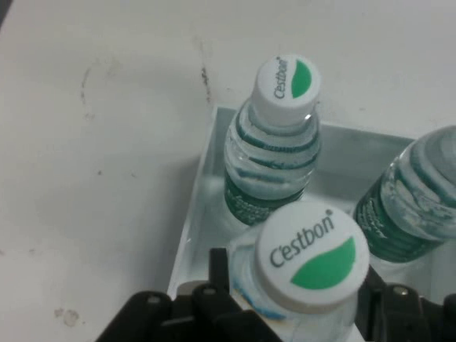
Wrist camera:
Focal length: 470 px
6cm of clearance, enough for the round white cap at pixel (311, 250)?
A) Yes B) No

A

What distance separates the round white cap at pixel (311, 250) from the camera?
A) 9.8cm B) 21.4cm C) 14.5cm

C

